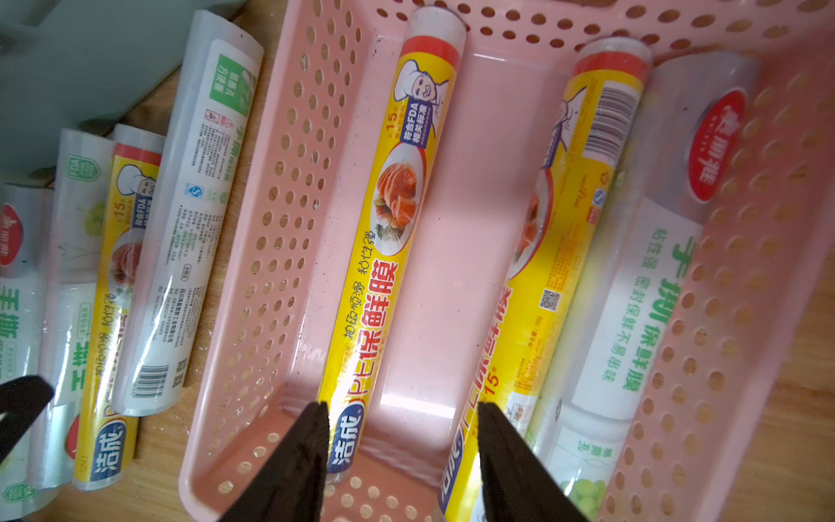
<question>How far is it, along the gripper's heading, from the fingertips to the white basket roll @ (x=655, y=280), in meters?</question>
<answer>0.070 m</answer>
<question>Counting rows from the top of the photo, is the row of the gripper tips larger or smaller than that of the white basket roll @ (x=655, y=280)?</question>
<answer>larger</answer>
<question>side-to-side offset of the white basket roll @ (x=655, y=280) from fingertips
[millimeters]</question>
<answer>right by 128 mm</answer>
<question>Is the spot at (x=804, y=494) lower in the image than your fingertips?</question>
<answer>yes</answer>
